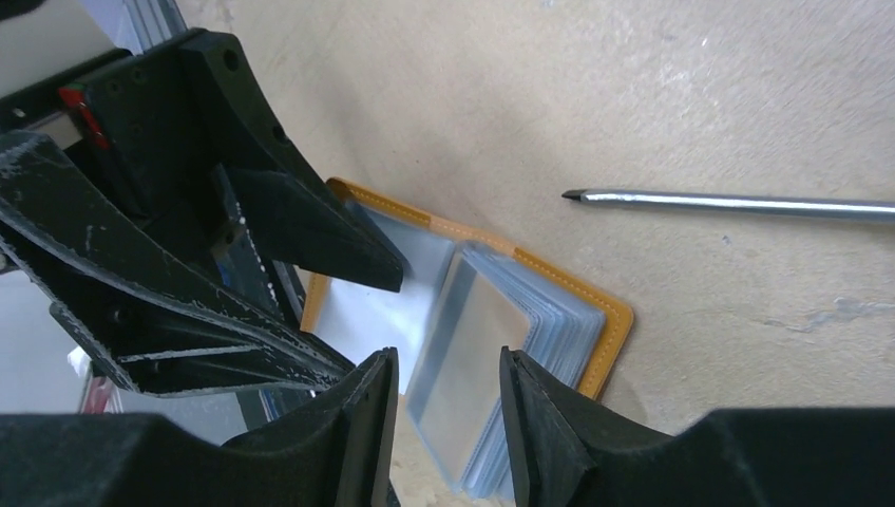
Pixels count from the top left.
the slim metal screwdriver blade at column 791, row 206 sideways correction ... Right: 3.8 in.
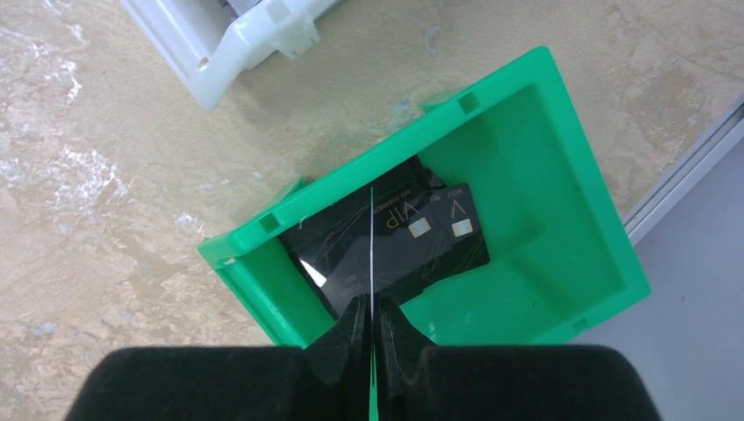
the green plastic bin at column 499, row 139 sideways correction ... Right: 2.7 in.
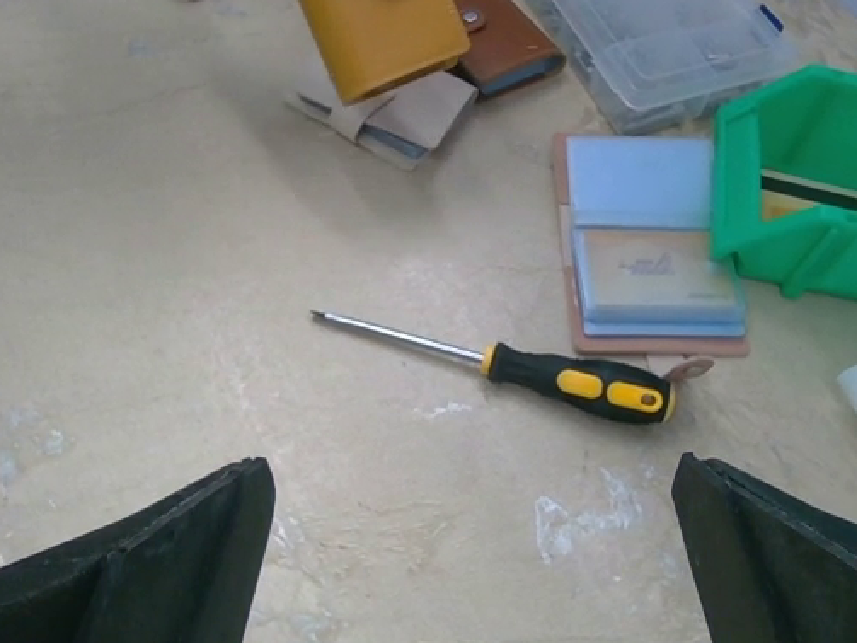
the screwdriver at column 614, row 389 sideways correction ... Right: 2.7 in.
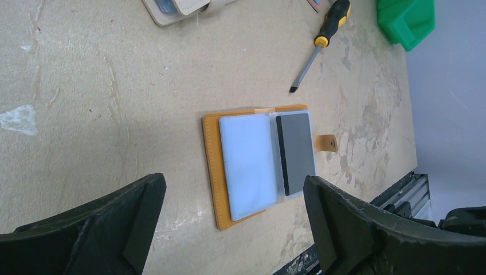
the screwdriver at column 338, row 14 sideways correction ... Right: 5.5 in.
